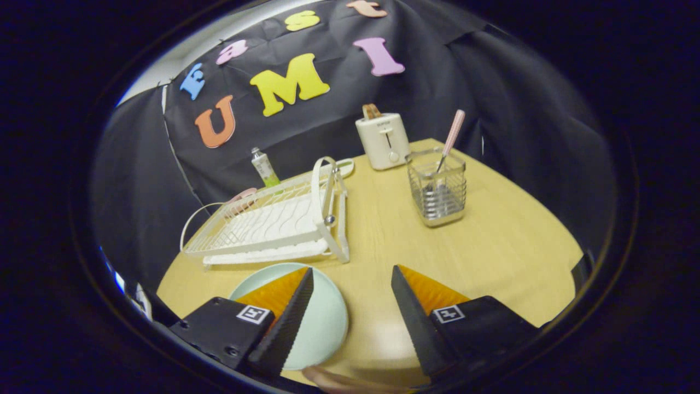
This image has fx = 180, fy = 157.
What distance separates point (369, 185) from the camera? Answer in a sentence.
That's 48.5 cm.
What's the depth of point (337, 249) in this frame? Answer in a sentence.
I'd estimate 22.4 cm.
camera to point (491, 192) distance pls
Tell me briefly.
28.1 cm or so.
